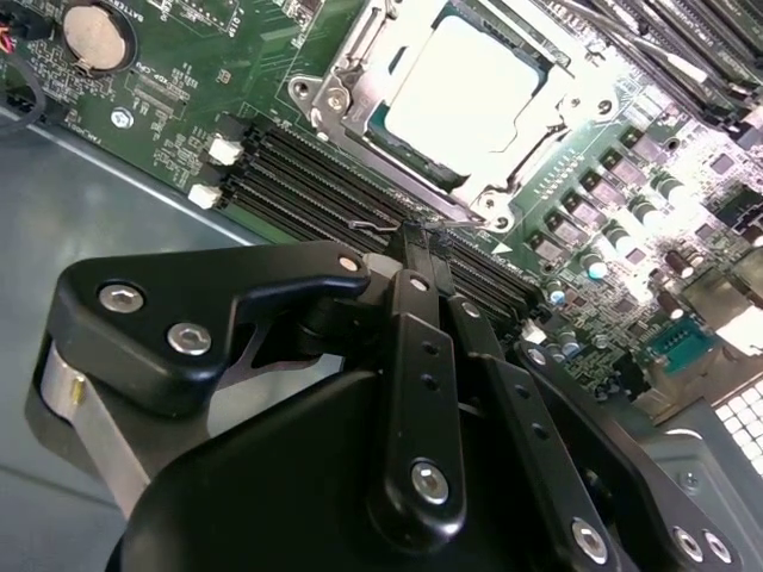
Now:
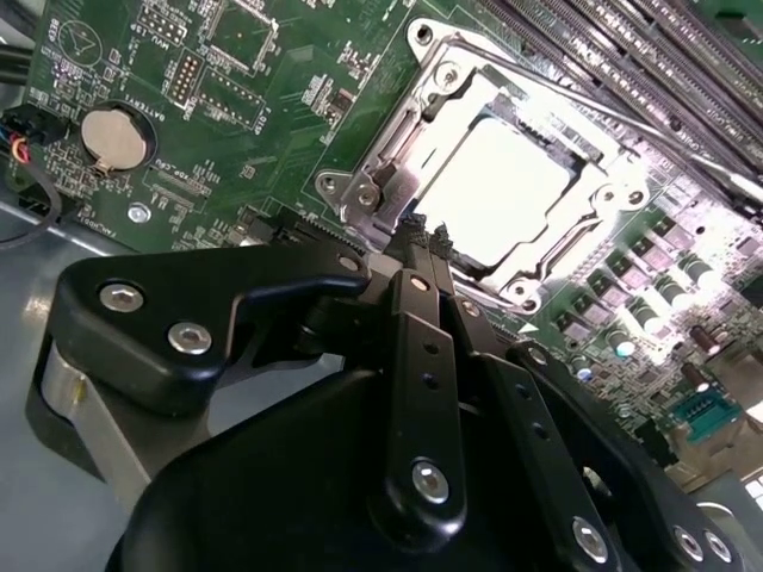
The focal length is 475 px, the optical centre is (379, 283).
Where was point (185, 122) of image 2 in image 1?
[163, 23]
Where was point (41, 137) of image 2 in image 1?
[24, 30]
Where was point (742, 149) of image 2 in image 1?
[712, 55]
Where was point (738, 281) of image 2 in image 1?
[713, 203]
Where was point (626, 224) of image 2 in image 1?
[596, 137]
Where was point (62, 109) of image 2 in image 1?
[46, 8]
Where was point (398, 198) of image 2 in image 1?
[367, 101]
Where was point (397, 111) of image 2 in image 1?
[364, 10]
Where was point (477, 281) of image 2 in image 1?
[448, 193]
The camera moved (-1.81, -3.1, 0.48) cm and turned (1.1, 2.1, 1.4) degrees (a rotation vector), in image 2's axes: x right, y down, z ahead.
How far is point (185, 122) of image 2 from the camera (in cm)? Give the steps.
In image 1: (163, 23)
Lens distortion: small
With the camera's turn undone = (163, 23) rotated by (-1.1, -2.1, -1.4) degrees = (138, 36)
Parallax in y = 36 - 122 = -86 px
Pixels from centre = 36 - 283 = -247 px
Depth = (focal length * move down - pixels from centre * move ahead) / parallax = (475 * (-3.1) - (-247) * 0.48) / (-86) = (-1472.5 - (-118.56)) / (-86) = -1353.94 / (-86) = 15.7 cm
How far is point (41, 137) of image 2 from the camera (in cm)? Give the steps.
In image 1: (24, 30)
Lens distortion: small
With the camera's turn undone = (24, 30) rotated by (-1.1, -2.1, -1.4) degrees = (-6, 44)
Parallax in y = 44 - 137 = -93 px
Pixels from centre = 44 - 283 = -239 px
Depth = (focal length * move down - pixels from centre * move ahead) / parallax = (475 * (-3.1) - (-239) * 0.48) / (-93) = (-1472.5 - (-114.72)) / (-93) = -1357.78 / (-93) = 14.6 cm
